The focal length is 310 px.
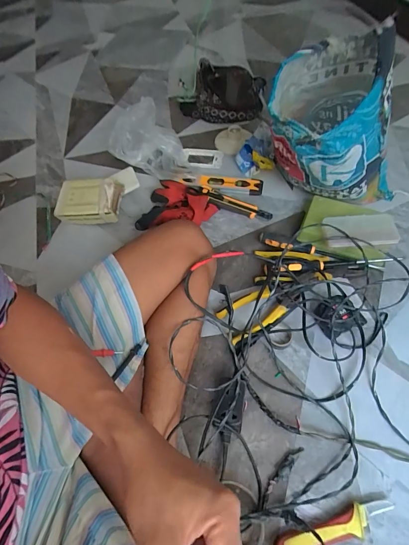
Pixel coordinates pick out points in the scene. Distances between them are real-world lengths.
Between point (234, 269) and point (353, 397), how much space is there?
0.30 metres

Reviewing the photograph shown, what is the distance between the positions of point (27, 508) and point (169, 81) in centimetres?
112.1

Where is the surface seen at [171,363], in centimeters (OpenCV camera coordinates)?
(-4.9, 13.5, 46.3)

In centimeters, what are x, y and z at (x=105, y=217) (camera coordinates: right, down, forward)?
(-21.9, -12.1, 68.8)

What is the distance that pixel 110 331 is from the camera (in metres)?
0.45

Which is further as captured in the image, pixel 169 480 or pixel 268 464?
pixel 268 464

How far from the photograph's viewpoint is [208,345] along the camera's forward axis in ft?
1.83

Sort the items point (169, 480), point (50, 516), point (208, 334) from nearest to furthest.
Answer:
point (169, 480)
point (50, 516)
point (208, 334)

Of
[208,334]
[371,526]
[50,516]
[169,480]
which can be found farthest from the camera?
[208,334]

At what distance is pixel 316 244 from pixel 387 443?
1.143ft

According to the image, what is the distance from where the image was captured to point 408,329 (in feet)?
1.79

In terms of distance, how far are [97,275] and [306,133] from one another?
37.3 cm

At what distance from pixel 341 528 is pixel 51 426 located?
0.39m

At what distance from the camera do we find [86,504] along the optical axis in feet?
1.14

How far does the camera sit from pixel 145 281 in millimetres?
510

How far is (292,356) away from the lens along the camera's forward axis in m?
0.54

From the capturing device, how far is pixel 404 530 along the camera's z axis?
410 mm

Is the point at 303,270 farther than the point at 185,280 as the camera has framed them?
Yes

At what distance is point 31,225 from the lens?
2.502ft

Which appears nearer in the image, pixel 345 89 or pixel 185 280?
pixel 185 280

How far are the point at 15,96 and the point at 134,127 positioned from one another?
2.158 feet

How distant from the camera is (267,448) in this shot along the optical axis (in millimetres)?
469

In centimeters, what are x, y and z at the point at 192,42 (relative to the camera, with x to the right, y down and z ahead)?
(-4.4, -87.3, 118.5)
